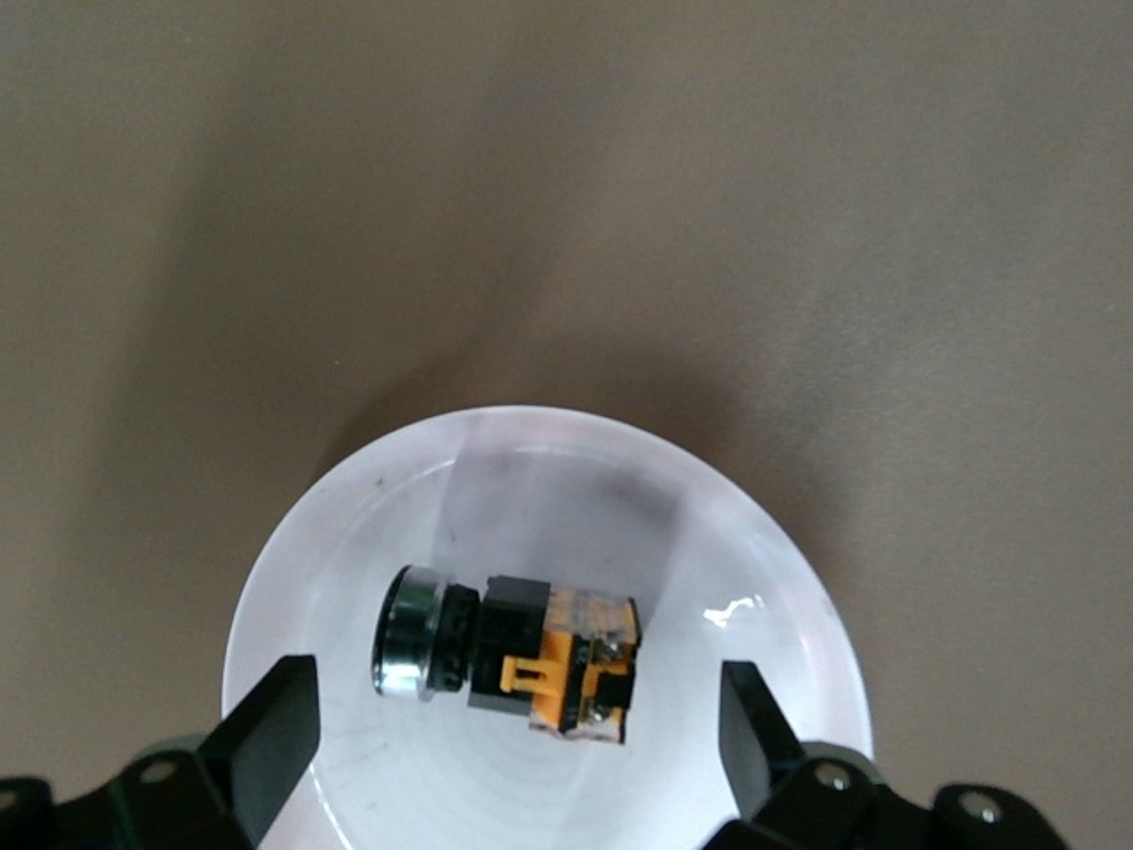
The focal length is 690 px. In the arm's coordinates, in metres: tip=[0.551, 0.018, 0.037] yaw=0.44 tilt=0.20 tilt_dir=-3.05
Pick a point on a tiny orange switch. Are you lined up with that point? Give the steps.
Tiny orange switch: at (531, 657)
Spot straight below the gripper: (533, 664)
Gap right in the picture ≈ 0.000 m
Gap up in the picture ≈ 0.002 m
Picture right, in the arm's axes = (cos(yaw), sin(yaw)) = (cos(0.44), sin(0.44)) = (0.905, 0.426)
Picture up, in the arm's axes = (-sin(yaw), cos(yaw)) = (-0.426, 0.905)
Move = gap right × picture right + gap up × picture up = 0.000 × (0.905, 0.426) + 0.002 × (-0.426, 0.905) = (-0.001, 0.002) m
Target = tip + move = (0.551, 0.018) + (-0.001, 0.002) = (0.550, 0.020) m
Length of the move = √((-0.001)² + 0.002²) = 0.002 m
Lined up (within 0.02 m)? 0.002 < 0.02, so yes
